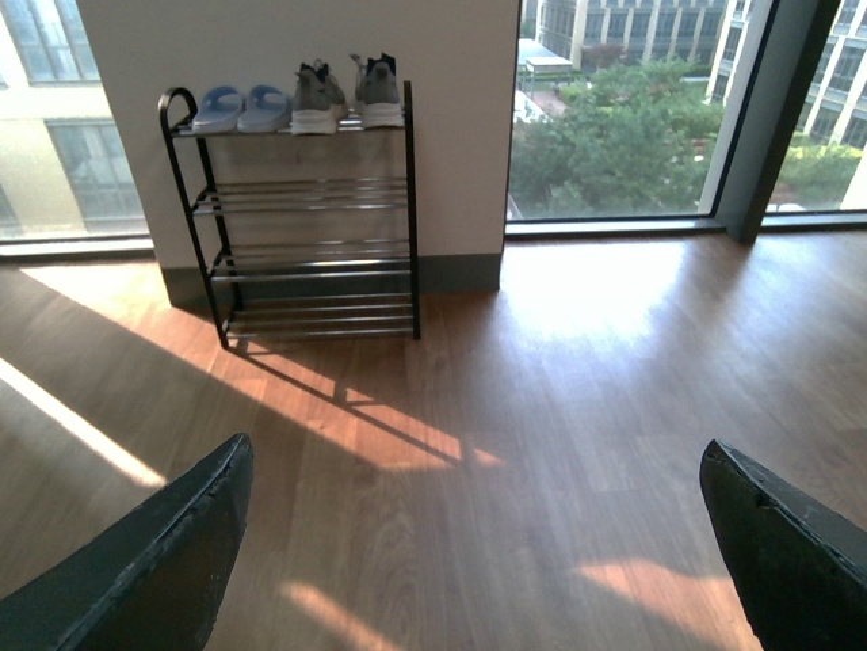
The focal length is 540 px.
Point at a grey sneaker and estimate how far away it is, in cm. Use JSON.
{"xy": [377, 95], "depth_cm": 110.6}
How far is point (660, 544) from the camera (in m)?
0.872
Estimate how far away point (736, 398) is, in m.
1.158
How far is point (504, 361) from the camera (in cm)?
126.5
